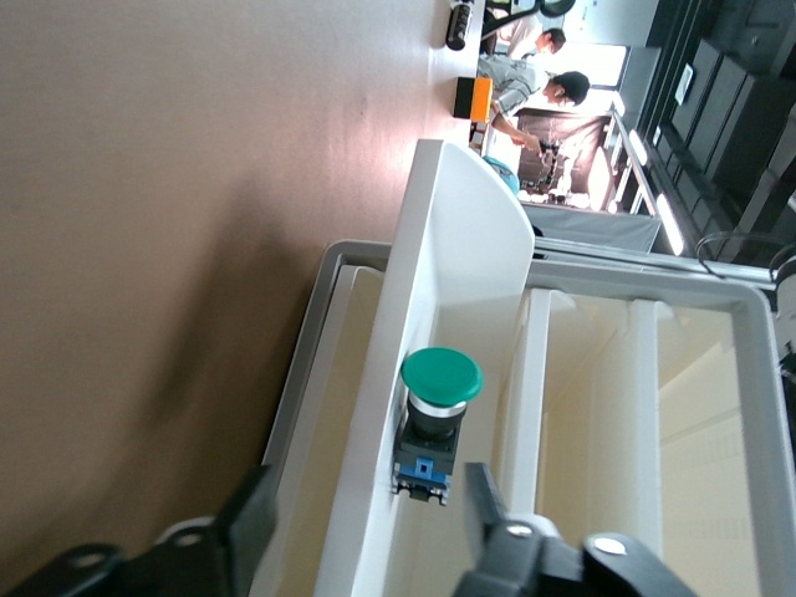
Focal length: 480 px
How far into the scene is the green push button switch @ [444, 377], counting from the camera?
Depth: 7.2 in.
